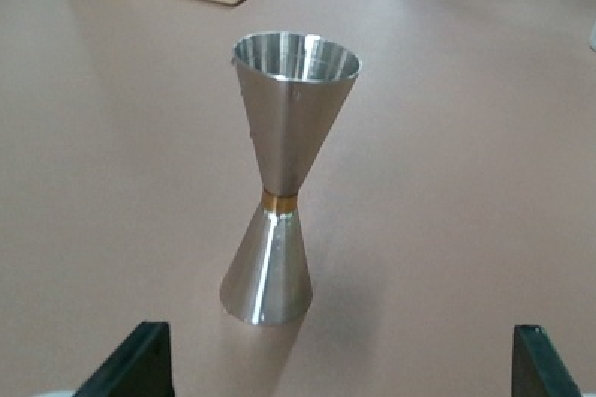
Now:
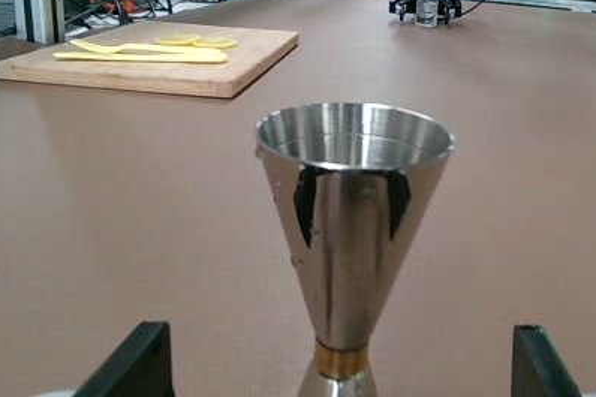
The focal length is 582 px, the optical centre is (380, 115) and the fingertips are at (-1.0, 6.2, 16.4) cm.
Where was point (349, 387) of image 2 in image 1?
[282, 221]
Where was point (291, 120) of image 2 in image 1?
[258, 43]
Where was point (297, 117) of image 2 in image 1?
[262, 41]
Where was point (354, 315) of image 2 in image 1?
[287, 174]
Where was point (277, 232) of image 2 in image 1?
[244, 117]
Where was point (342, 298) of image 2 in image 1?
[279, 162]
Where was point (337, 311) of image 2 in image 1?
[276, 171]
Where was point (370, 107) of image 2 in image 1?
[312, 38]
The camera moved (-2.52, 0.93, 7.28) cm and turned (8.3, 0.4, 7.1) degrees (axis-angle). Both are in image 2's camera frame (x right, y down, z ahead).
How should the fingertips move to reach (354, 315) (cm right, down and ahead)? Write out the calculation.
Match in image 1: (287, 174)
Lens distortion: small
Corrected for the turn = (287, 174) rotated by (-8.3, -0.4, -7.1) degrees = (294, 273)
Disparity in x = 294 − 354 = -60 px
Pixels from centre = 294 − 380 = -86 px
Depth = (focal length × move right − pixels from centre × move ahead) / disparity = (582 × (-2.52) − (-86) × 7.28) / (-60) = (-1466.64 − (-626.08)) / (-60) = -840.56 / (-60) = 14.0 cm
Right of the camera = (x − centre x) × depth / focal length = (354 − 380) × 14.0 / 582 = -0.6 cm
Down from the camera = (y − centre y) × depth / focal length = (315 − 115) × 14.0 / 582 = 4.8 cm
Offset = (right, down, depth) − fingertips = (-0.6, 4.8, 14.0) − (-1.0, 6.2, 16.4) = (0.4, -1.4, -2.4) cm
Between the fingers? maybe
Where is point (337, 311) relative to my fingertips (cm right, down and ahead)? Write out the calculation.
Match in image 1: (276, 171)
Lens distortion: small
Corrected for the turn = (276, 171) rotated by (-8.3, -0.4, -7.1) degrees = (282, 271)
Disparity in x = 282 − 337 = -55 px
Pixels from centre = 282 − 380 = -98 px
Depth = (focal length × move right − pixels from centre × move ahead) / disparity = (582 × (-2.52) − (-98) × 7.28) / (-55) = (-1466.64 − (-713.44)) / (-55) = -753.2 / (-55) = 13.7 cm
Right of the camera = (x − centre x) × depth / focal length = (337 − 380) × 13.7 / 582 = -1.0 cm
Down from the camera = (y − centre y) × depth / focal length = (311 − 115) × 13.7 / 582 = 4.6 cm
Offset = (right, down, depth) − fingertips = (-1.0, 4.6, 13.7) − (-1.0, 6.2, 16.4) = (0.0, -1.6, -2.7) cm
Between the fingers? maybe
